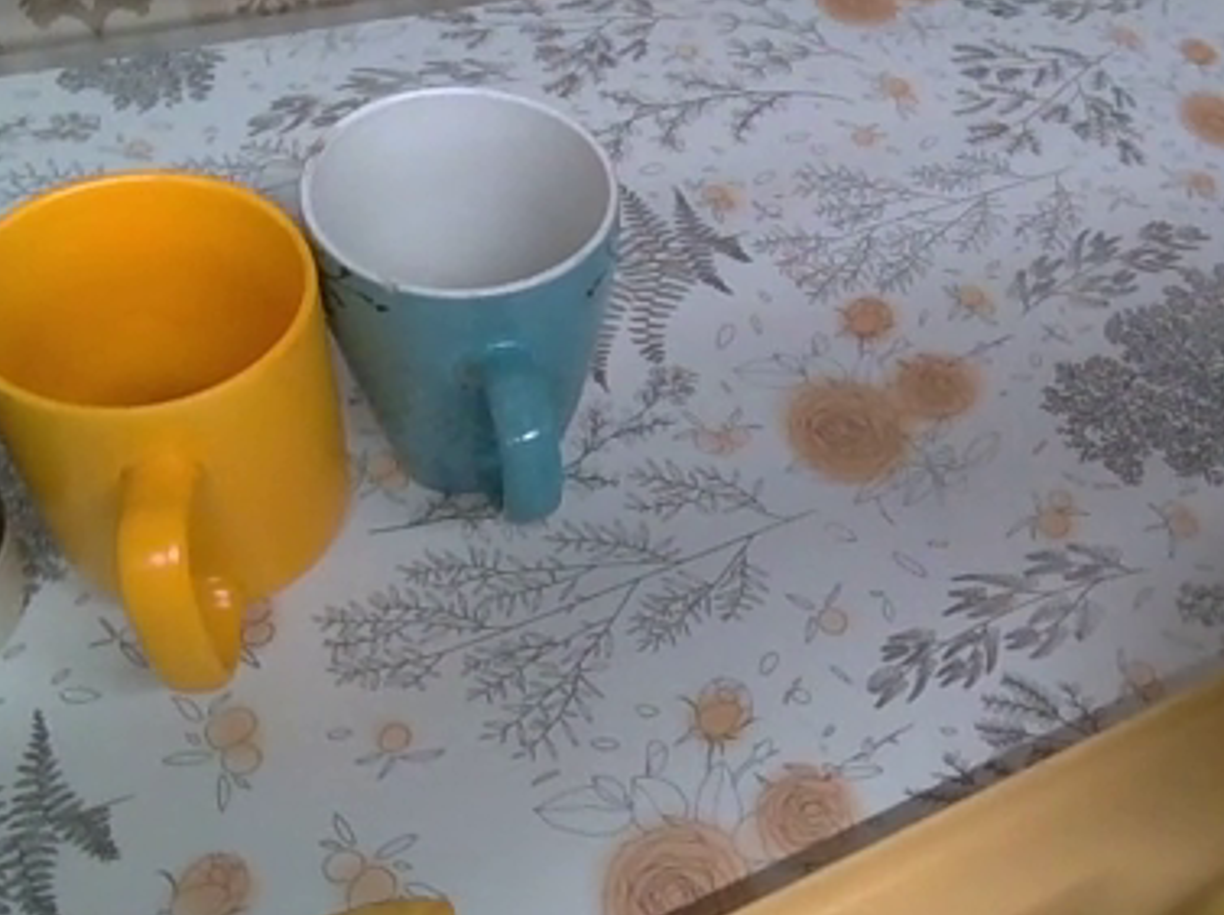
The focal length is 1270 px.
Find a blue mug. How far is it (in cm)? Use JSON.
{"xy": [456, 209], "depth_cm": 36.6}
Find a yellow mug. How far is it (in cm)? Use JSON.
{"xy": [131, 316], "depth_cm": 33.5}
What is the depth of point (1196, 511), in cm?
44.4
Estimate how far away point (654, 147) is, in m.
0.51
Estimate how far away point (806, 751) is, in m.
0.36
